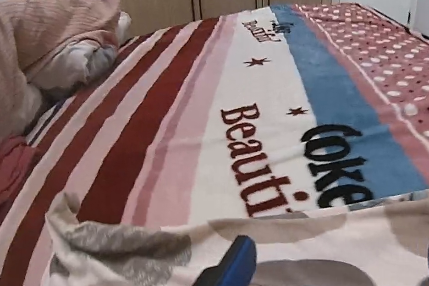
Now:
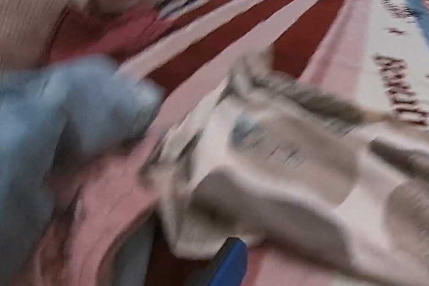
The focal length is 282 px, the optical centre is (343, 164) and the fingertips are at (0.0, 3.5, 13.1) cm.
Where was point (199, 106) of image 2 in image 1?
[41, 283]
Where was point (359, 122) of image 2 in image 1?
[186, 247]
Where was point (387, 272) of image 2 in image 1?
out of view
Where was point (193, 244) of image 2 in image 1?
out of view
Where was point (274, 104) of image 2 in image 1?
[90, 264]
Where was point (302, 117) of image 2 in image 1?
[116, 275]
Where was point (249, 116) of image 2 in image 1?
out of view
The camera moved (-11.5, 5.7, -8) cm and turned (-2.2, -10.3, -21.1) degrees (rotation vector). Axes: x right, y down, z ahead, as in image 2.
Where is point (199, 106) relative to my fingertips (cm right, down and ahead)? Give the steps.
In image 1: (41, 283)
Lens distortion: too large to triangulate
Depth by eye ≈ 23.7 cm
Right of the camera ≈ -13.6 cm
Down from the camera ≈ -5.5 cm
Offset = (right, down, depth) - fingertips = (-13.6, -5.5, 23.7) - (0.0, 3.5, 13.1) = (-13.6, -9.0, 10.6) cm
Would closing now pinch that exact spot? no
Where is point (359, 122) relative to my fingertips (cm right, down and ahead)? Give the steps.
In image 1: (186, 247)
Lens distortion: too large to triangulate
Depth by eye ≈ 28.5 cm
Right of the camera = (x - centre x) * depth / focal length = (359 - 343) * 28.5 / 282 = 1.6 cm
Down from the camera = (y - centre y) * depth / focal length = (122 - 164) * 28.5 / 282 = -4.2 cm
Offset = (right, down, depth) - fingertips = (1.6, -4.2, 28.5) - (0.0, 3.5, 13.1) = (1.6, -7.7, 15.4) cm
Would closing now pinch that exact spot? no
